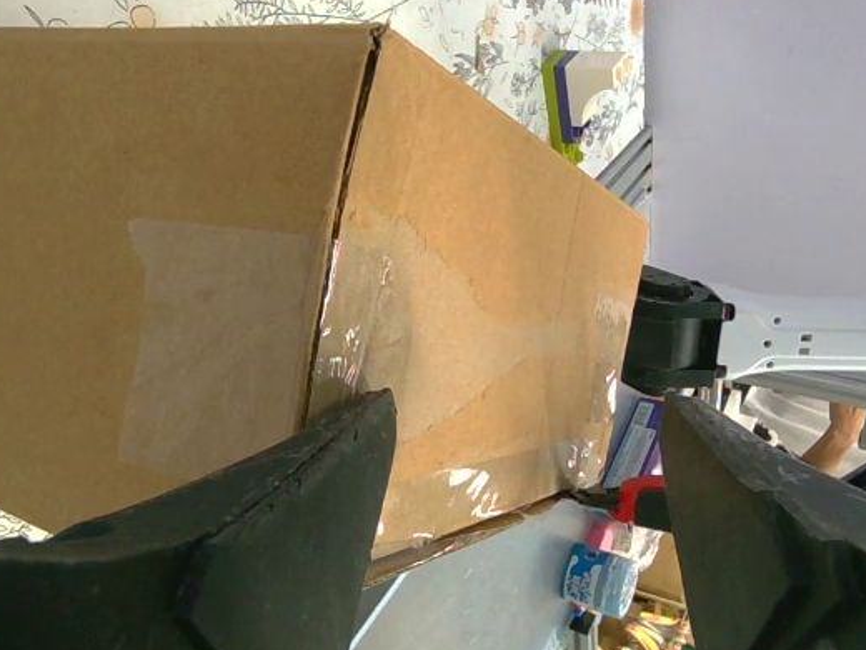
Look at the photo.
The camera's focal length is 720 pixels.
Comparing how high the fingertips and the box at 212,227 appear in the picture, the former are lower.
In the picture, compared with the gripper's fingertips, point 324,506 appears lower.
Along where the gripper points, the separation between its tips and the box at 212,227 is 2.1 centimetres.
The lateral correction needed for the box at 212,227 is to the left.
